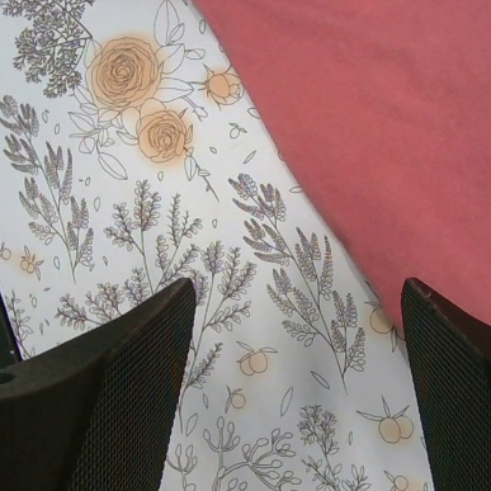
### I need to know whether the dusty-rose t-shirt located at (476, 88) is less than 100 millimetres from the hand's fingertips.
no

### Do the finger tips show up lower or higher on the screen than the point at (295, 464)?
higher

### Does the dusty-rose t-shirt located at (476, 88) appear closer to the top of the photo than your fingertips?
yes

